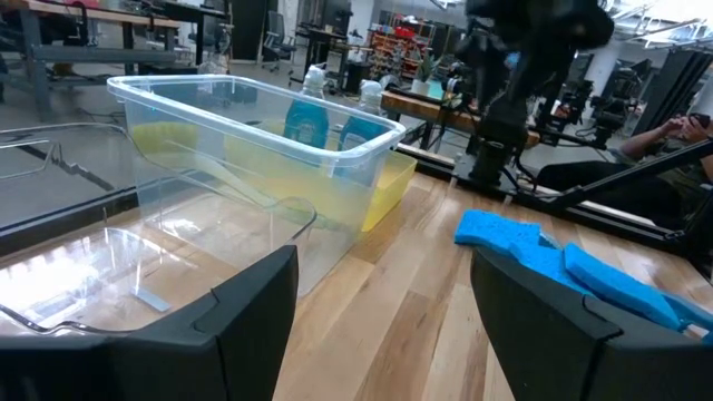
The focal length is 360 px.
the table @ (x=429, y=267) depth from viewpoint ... 17.1in.
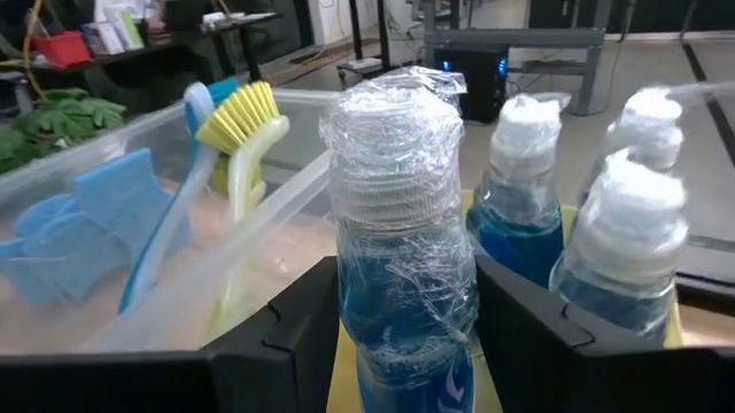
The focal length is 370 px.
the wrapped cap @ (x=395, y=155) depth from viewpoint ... 3.2in.
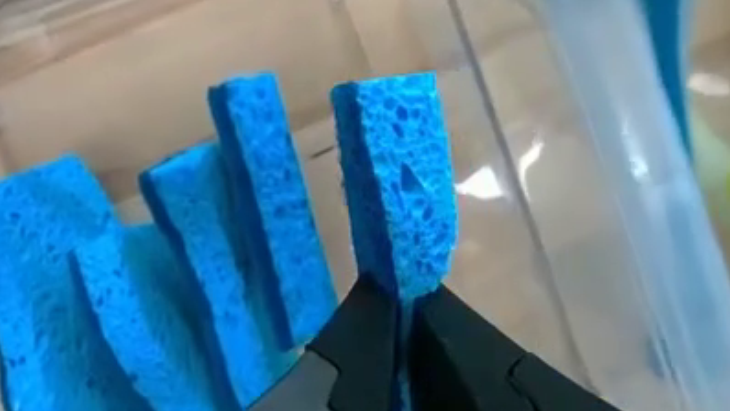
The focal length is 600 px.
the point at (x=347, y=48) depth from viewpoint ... 9.5in.
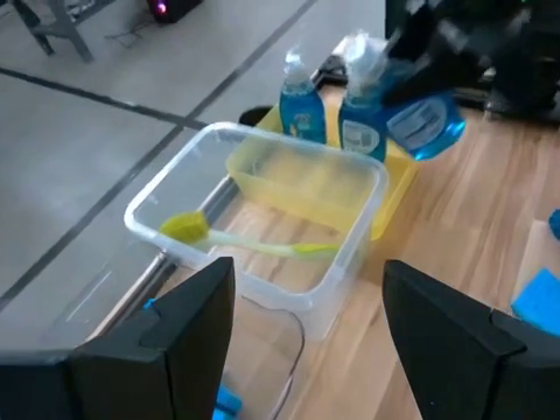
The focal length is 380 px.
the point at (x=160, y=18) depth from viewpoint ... 128.9in.
